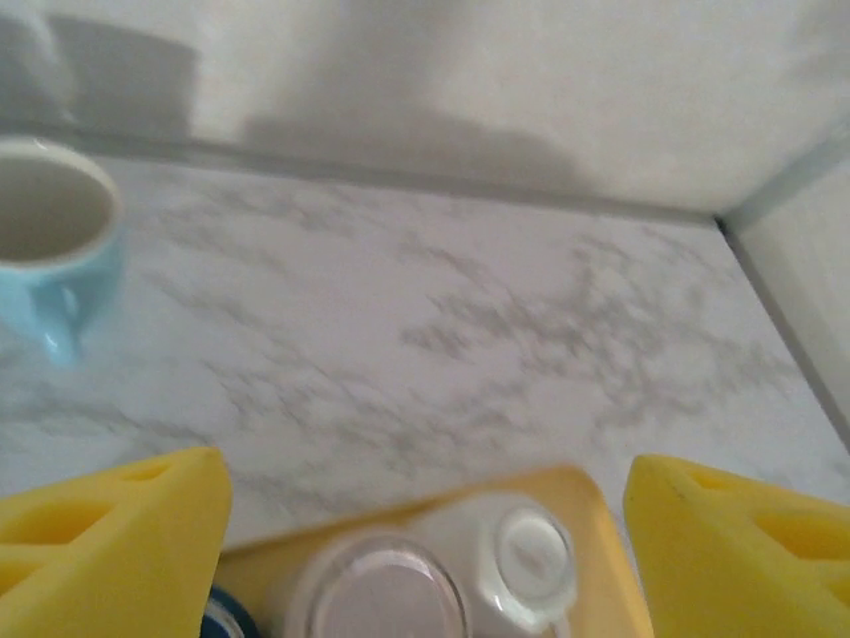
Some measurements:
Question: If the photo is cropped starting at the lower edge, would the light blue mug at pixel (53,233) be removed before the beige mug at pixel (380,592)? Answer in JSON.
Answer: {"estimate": "no"}

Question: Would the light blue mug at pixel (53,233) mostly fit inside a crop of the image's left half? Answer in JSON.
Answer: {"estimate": "yes"}

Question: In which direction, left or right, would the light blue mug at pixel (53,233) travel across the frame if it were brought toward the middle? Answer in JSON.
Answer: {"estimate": "right"}

